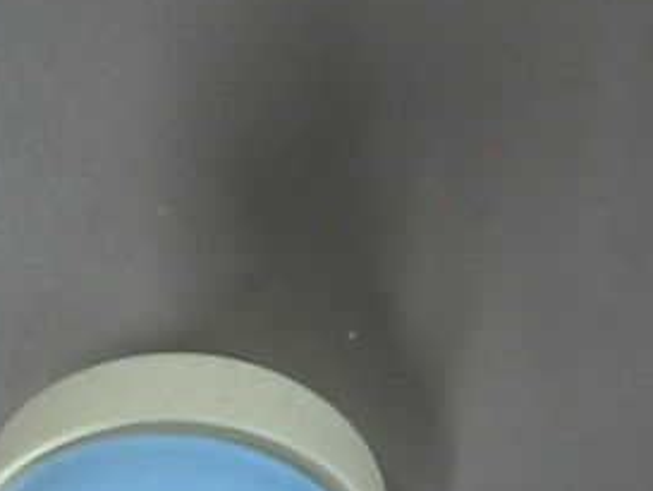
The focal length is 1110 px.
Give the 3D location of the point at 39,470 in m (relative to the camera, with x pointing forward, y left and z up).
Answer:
(0.162, 0.040, -0.031)

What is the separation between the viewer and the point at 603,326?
0.177 m

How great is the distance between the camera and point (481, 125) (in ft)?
0.519

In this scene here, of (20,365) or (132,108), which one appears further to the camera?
(20,365)

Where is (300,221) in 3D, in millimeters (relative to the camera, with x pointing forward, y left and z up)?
(165, 4, 4)

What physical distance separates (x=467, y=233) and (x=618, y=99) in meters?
0.030

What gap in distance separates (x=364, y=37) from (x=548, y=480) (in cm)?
8.6

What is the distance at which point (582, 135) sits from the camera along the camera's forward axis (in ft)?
0.524

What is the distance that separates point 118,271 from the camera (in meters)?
0.168

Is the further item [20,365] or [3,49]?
[20,365]

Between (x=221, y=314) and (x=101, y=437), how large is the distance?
0.025 m

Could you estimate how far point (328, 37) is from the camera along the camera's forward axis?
0.151 metres

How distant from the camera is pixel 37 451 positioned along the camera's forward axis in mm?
166

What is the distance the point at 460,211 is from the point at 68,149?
0.058 meters

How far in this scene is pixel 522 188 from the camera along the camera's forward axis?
0.164 metres

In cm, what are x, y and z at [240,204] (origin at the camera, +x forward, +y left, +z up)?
(16.3, 1.3, 0.6)

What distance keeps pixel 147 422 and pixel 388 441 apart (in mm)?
43

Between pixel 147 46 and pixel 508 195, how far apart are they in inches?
2.24

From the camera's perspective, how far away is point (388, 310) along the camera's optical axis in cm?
17.4

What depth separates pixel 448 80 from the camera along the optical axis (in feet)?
0.507
